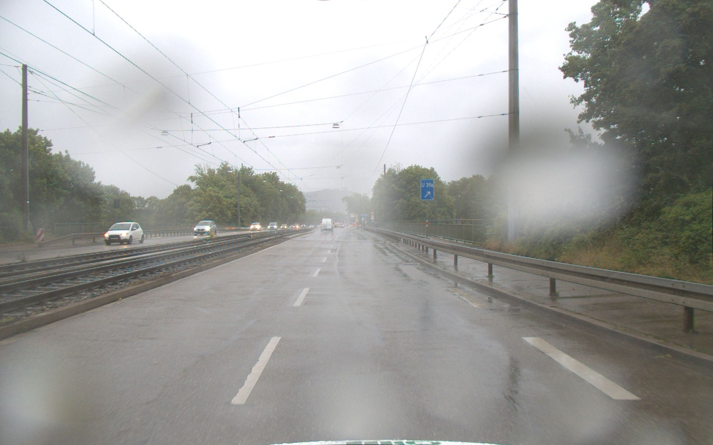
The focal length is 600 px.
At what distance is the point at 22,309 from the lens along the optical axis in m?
8.84

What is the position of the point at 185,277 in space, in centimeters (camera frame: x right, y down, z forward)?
(-466, 147, 1578)

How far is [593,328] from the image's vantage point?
29.1ft

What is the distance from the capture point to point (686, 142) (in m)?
15.5

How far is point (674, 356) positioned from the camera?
273 inches

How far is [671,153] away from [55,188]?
47.0 m

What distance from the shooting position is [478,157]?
27.4 meters

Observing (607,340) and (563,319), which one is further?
(563,319)

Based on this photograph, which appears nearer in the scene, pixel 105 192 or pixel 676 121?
pixel 676 121

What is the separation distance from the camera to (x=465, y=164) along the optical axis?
2746 centimetres

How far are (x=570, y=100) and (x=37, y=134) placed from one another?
143 feet

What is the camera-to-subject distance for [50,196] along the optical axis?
4884cm

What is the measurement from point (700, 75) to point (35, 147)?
4627cm

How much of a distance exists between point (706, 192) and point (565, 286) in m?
4.42

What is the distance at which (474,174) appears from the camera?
27.3 m

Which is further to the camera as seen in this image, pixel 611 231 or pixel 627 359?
pixel 611 231

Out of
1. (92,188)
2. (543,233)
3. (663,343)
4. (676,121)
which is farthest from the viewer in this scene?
(92,188)

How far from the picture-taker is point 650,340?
761 cm

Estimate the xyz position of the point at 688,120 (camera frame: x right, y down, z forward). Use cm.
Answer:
(810, -233, 1490)

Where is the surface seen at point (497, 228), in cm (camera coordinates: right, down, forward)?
(630, 43, 2797)

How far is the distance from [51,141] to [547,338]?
172 feet

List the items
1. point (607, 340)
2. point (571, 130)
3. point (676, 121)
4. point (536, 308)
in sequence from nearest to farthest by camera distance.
point (607, 340) → point (536, 308) → point (676, 121) → point (571, 130)

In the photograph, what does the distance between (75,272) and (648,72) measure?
15540 mm
